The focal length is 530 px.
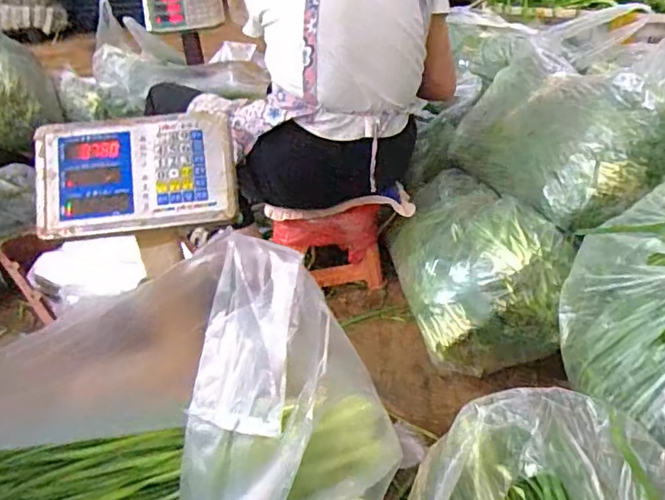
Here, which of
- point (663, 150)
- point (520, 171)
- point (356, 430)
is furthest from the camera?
point (520, 171)

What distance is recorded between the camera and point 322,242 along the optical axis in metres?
1.176

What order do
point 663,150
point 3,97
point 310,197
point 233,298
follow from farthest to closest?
point 3,97
point 310,197
point 663,150
point 233,298

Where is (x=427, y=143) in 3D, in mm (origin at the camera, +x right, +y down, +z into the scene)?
(230, -258, 1274)

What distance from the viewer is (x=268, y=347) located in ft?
0.982

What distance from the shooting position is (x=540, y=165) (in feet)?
3.131

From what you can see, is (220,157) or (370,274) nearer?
(220,157)

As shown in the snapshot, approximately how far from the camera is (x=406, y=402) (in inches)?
38.70

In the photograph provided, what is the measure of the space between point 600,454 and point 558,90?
0.730 meters

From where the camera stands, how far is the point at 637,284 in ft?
2.098

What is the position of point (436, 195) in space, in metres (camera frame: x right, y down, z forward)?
(0.226, -0.119, 1.146)

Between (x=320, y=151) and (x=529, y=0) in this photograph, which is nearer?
(x=320, y=151)

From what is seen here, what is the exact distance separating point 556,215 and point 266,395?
0.780 meters

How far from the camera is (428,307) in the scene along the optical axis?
0.969 meters

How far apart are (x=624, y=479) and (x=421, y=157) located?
34.87 inches

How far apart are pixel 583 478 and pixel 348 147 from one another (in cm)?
72.4

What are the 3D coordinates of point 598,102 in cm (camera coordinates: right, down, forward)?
(46.3, -25.7, 90.7)

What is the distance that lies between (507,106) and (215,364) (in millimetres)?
998

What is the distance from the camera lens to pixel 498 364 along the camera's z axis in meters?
0.937

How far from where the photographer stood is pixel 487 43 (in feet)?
4.650

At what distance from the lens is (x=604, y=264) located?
0.678m

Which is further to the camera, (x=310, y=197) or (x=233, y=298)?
(x=310, y=197)

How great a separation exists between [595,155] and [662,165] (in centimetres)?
11.0
